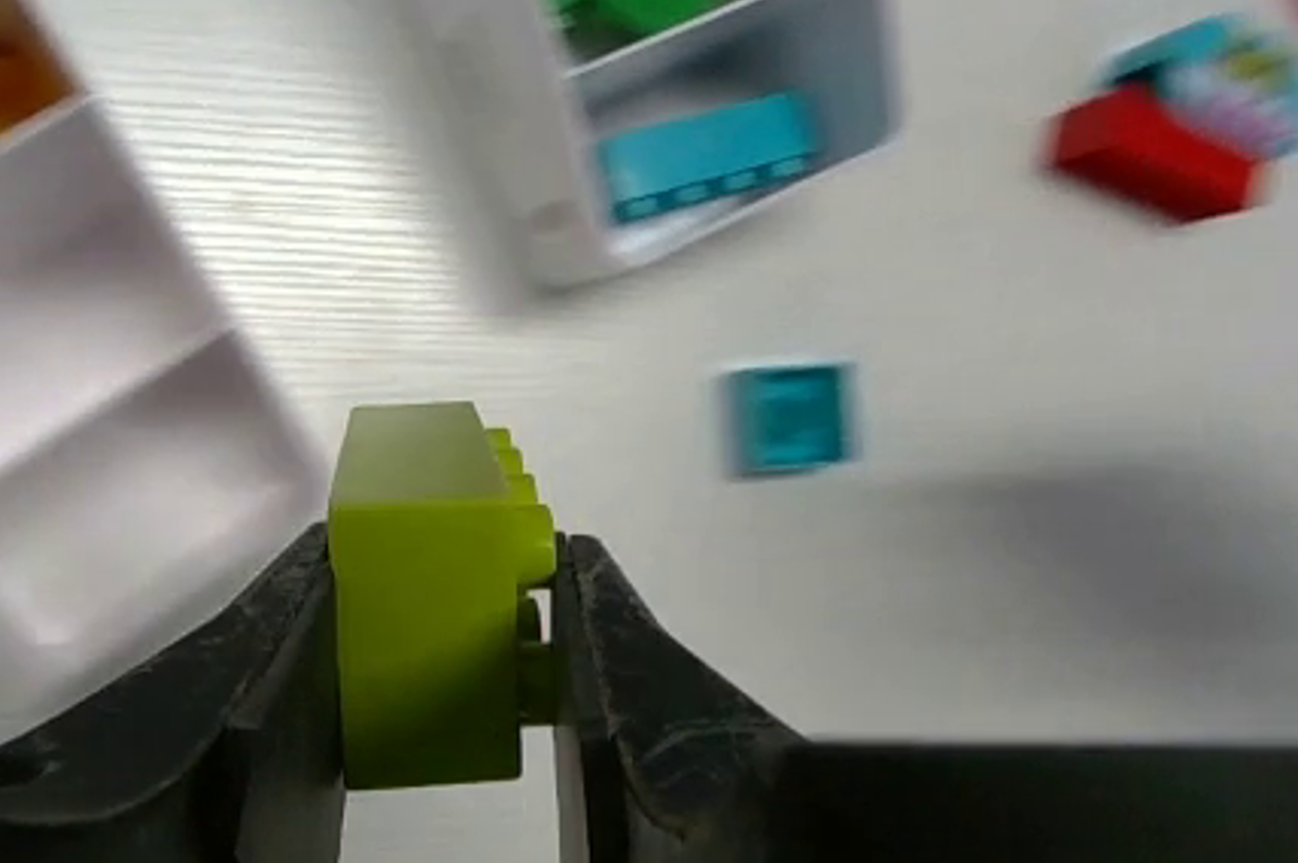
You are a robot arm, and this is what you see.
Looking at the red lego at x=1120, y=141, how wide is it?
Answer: around 3.0 cm
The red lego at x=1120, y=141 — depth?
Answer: around 38.6 cm
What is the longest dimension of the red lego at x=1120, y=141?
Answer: around 6.8 cm
